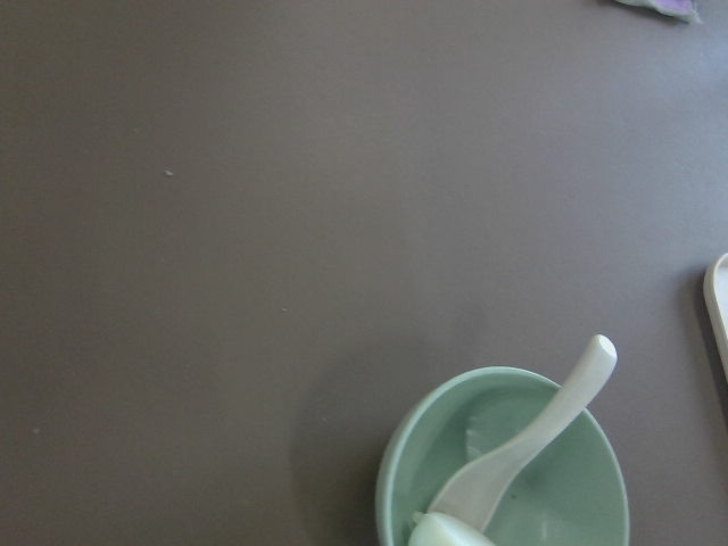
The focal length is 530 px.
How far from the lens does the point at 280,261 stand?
0.301m

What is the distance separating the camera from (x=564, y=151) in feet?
1.296

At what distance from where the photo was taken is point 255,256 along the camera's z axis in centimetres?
29.7

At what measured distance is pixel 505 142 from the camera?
1.241ft

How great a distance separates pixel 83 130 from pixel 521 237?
0.274 meters

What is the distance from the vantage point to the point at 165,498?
0.253 meters

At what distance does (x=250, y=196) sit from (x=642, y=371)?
0.948 ft

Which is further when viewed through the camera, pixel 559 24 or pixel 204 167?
pixel 559 24

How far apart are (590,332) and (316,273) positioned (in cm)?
19.5

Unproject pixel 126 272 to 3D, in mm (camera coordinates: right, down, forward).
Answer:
(-122, -2, 272)

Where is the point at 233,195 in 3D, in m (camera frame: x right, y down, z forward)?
(-0.074, -0.046, 0.301)

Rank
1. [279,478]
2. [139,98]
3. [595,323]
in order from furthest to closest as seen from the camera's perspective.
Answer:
[595,323] → [139,98] → [279,478]

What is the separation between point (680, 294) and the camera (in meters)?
0.399

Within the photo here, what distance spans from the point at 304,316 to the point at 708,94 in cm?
42.6

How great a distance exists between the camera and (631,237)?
0.396 m

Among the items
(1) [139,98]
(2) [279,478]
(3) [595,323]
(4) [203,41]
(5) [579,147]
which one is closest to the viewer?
(2) [279,478]

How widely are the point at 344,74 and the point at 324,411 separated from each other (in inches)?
8.42

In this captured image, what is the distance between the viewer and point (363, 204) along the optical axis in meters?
0.328

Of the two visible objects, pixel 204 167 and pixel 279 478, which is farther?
pixel 204 167

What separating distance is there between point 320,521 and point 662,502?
232 mm

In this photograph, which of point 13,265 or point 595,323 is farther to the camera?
point 595,323

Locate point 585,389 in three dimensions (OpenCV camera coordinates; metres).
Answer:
(0.114, 0.059, 0.273)

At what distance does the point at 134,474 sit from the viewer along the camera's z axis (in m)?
0.251
